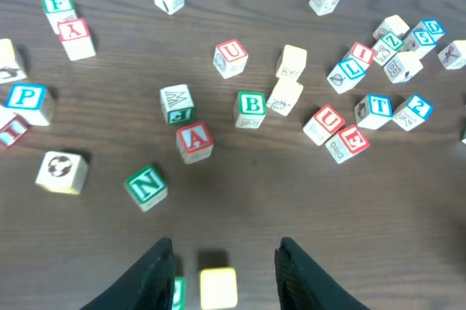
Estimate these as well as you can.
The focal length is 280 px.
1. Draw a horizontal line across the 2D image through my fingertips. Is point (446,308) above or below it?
Below.
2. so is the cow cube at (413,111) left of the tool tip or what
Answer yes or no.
No.
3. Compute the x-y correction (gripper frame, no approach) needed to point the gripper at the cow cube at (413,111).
Right by 9.4 inches; down by 1.3 inches.
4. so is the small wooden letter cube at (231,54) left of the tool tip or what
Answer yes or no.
No.
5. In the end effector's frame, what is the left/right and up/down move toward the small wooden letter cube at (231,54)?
Right by 0.4 inches; up by 1.3 inches.
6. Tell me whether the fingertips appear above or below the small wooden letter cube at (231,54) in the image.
Below.
